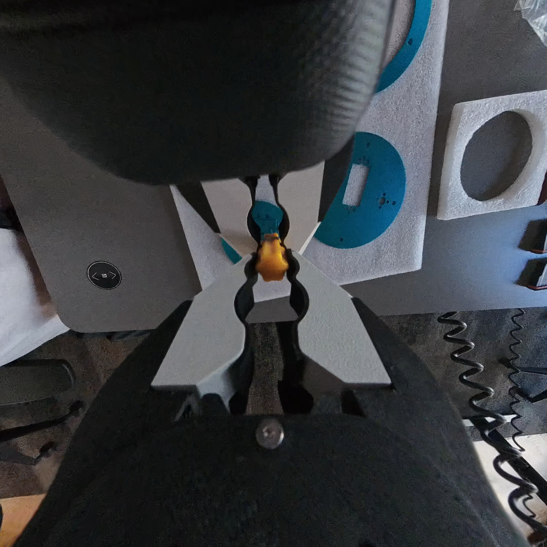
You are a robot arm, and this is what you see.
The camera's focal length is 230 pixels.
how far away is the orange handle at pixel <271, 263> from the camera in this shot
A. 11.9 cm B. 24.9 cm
A
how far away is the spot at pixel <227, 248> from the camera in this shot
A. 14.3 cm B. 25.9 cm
B
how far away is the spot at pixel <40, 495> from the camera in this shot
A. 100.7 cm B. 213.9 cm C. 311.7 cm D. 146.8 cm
D
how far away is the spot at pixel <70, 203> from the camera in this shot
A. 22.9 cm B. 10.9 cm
A
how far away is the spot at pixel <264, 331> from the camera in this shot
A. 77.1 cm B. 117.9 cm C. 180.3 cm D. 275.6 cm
B
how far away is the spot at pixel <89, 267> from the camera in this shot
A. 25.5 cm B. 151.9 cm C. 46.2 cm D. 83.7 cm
A
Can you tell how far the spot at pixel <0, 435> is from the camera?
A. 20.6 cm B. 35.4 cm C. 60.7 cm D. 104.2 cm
D
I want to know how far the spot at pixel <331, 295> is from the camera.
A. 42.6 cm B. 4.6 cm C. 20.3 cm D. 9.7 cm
D
